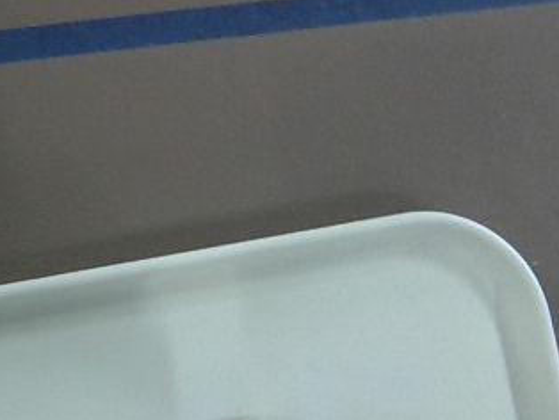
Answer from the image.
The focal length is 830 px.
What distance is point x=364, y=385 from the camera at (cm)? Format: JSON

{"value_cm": 23.6}

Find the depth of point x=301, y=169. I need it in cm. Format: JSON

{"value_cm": 23.7}

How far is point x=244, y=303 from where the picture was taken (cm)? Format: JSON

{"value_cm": 23.0}

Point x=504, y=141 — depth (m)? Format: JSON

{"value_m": 0.249}

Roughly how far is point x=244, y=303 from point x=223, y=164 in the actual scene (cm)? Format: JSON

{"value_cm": 3.9}

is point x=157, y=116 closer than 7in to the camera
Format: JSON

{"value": false}

